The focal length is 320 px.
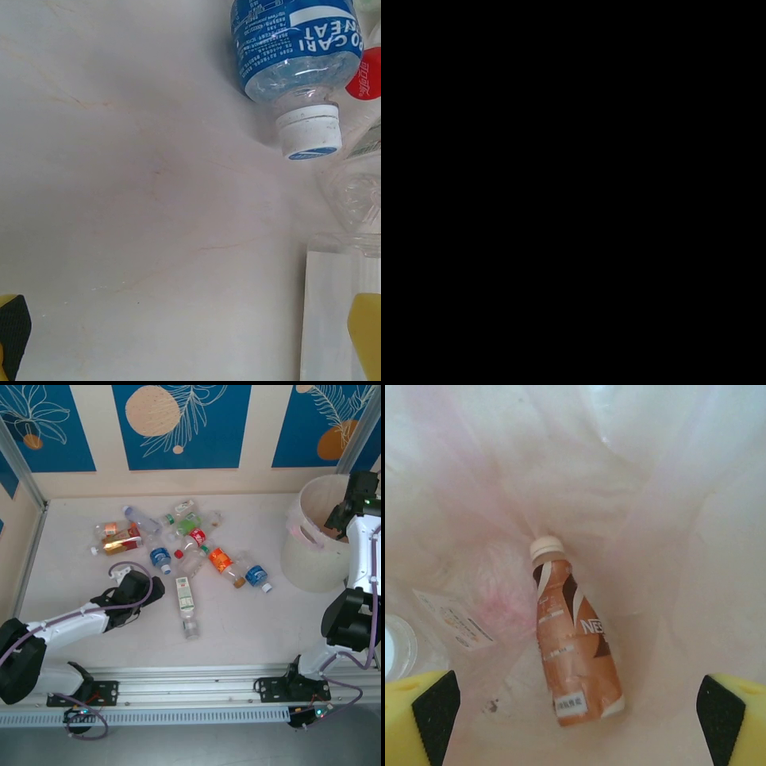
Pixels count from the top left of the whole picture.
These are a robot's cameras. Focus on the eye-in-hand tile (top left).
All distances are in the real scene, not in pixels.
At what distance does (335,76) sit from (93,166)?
12.7 centimetres

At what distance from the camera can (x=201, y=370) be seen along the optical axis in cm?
15.5

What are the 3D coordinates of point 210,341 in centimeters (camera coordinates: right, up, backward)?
(1.0, -7.5, -16.0)

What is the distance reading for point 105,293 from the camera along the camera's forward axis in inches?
5.59

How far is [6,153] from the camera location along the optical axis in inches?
5.26

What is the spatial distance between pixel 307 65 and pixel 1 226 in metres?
0.156

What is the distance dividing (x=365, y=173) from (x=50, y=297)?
6.77 inches

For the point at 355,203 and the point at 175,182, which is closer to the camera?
the point at 175,182

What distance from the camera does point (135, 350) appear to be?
143mm

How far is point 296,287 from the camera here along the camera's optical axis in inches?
7.46

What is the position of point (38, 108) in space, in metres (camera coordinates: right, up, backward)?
(-0.068, 0.037, -0.142)

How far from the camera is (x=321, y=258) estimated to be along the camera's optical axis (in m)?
0.178

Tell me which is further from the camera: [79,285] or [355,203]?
[355,203]

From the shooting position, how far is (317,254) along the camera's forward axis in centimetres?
18.2

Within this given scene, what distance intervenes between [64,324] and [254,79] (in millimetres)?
148

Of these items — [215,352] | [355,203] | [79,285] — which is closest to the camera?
[79,285]

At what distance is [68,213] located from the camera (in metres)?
0.141
